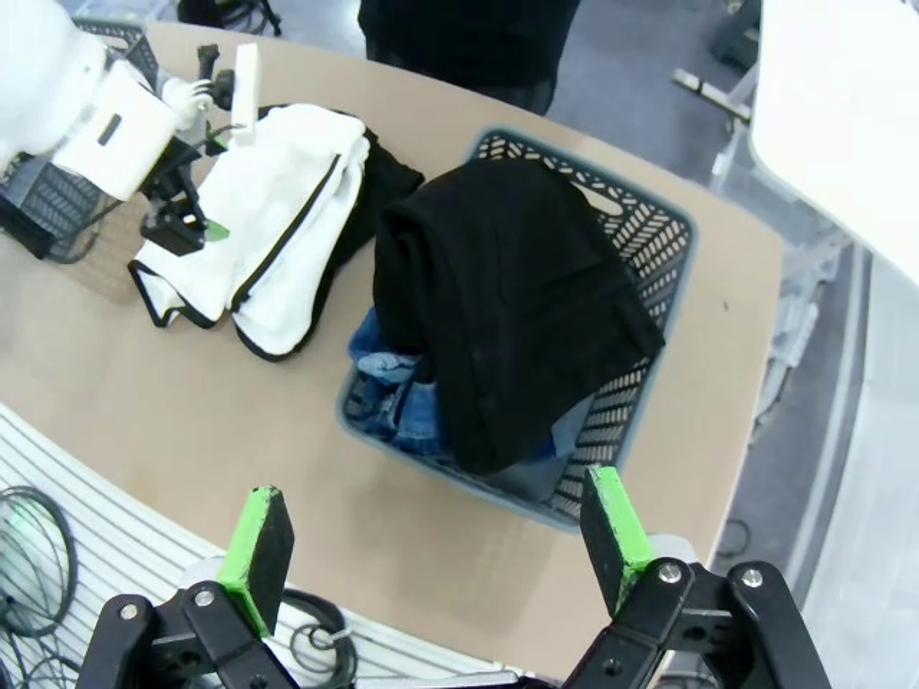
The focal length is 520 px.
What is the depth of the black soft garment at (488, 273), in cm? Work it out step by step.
Physical size ~ 19.8 cm
Edge pixels: (434, 181), (568, 409)
Size in pixels = sqrt((568 - 434)**2 + (409 - 181)**2) = 264 px
Depth = focal length * physical size / size in pixels = 520 * 19.8 / 264 = 39.0 cm
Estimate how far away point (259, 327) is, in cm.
49.5
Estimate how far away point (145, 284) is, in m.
0.507
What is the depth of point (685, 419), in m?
0.531
